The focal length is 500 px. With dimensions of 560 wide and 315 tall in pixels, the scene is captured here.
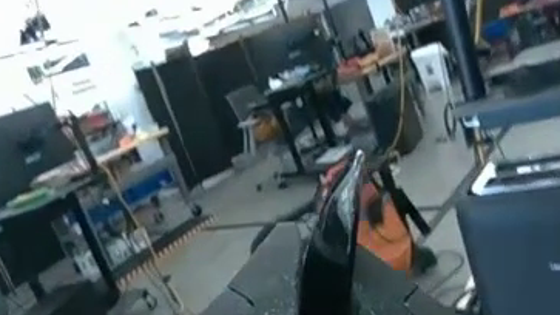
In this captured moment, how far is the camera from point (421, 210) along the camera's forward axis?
3.171 m

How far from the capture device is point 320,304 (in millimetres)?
87

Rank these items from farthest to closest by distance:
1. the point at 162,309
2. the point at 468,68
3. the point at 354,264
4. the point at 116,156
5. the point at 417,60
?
the point at 417,60 → the point at 116,156 → the point at 162,309 → the point at 468,68 → the point at 354,264

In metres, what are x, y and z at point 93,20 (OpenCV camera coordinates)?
(-1.926, -1.406, 5.069)

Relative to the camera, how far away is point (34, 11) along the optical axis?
478.2 centimetres

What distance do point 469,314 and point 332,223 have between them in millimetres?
596

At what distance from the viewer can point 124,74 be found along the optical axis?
5256 mm

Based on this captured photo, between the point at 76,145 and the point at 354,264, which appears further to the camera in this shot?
the point at 76,145

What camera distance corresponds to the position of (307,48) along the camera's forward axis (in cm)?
469.7

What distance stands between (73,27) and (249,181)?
7.886 ft

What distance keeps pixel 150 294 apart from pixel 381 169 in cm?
177.9

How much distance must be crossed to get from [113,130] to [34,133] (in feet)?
6.433

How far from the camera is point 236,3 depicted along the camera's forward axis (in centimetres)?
531.6

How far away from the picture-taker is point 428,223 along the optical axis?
2.939m

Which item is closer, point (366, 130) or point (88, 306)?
point (88, 306)

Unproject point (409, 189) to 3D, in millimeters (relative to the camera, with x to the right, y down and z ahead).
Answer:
(922, 226, 3614)

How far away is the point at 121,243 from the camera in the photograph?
3.789m

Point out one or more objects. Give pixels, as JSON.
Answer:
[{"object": "spoon", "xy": [340, 190]}]
